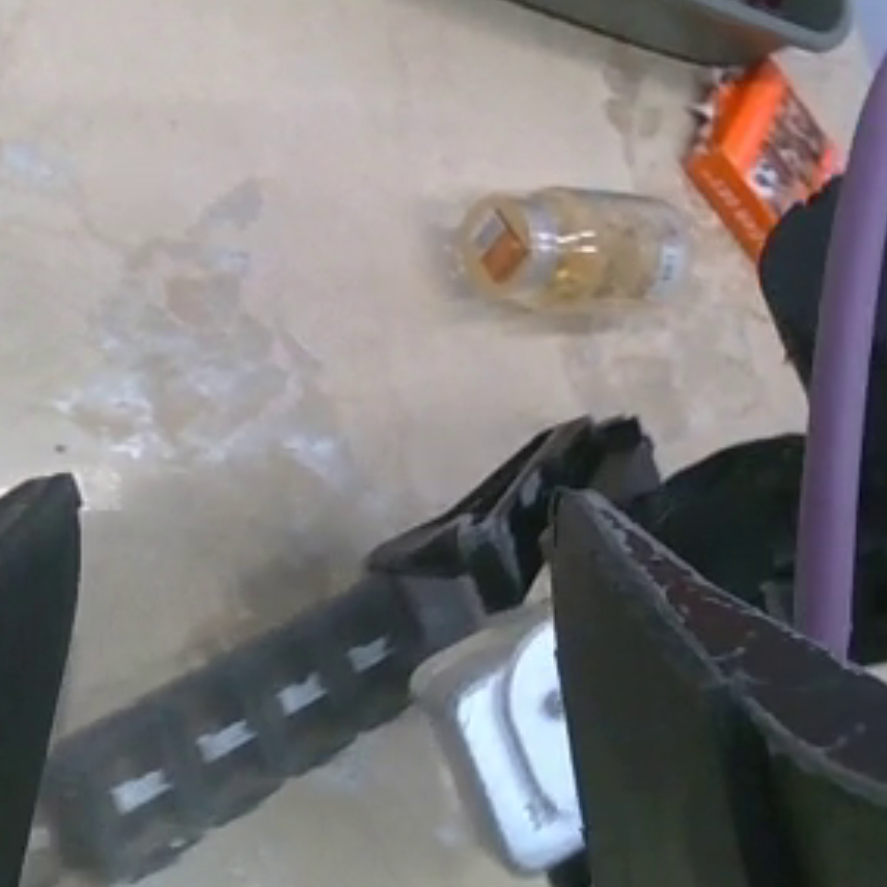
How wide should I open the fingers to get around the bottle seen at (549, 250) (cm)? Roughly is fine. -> A grasp on the bottle seen at (549, 250) requires a jaw opening of about 5 centimeters.
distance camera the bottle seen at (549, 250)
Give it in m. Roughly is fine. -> The bottle seen at (549, 250) lies at roughly 0.45 meters from the camera.
